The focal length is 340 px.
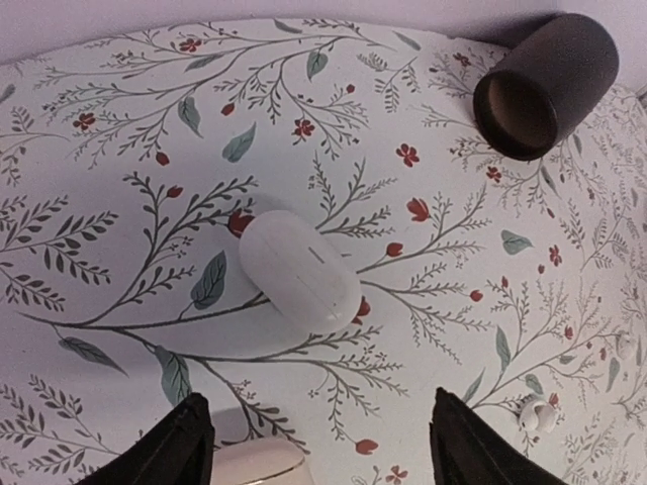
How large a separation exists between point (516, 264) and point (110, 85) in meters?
0.303

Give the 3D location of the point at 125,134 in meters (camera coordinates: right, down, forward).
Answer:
(-0.118, -0.062, 0.179)

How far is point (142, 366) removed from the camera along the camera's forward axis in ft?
0.473

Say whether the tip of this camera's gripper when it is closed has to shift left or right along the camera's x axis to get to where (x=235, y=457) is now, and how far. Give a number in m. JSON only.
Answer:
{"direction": "left", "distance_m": 0.037}

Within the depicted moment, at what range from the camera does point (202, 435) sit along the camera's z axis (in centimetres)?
8.8

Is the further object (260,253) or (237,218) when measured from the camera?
(237,218)

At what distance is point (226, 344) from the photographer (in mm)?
158

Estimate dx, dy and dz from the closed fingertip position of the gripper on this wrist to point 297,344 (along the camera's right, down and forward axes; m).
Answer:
(-0.012, 0.001, 0.072)

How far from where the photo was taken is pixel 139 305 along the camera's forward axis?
15.3 cm

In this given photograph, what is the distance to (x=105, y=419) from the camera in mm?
130

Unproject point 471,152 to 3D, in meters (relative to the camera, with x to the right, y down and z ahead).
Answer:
(0.112, -0.064, 0.235)

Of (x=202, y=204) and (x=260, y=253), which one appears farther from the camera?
(x=202, y=204)

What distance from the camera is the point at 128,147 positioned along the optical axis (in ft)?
0.584

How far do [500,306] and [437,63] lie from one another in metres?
0.208

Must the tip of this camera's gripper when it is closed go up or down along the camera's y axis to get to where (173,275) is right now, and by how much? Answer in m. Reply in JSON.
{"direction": "up", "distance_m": 0.033}

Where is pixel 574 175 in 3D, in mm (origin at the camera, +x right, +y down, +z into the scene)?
(244, -60, 266)

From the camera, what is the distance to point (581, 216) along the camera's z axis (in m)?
0.249

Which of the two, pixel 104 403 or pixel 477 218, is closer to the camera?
pixel 104 403

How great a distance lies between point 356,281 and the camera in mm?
162

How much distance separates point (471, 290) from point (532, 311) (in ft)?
0.185

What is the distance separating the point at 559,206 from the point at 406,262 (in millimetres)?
167

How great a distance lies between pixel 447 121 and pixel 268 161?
141 mm

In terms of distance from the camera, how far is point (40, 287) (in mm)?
141

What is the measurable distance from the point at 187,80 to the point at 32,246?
14.2 cm

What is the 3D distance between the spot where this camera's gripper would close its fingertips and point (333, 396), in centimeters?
7.3
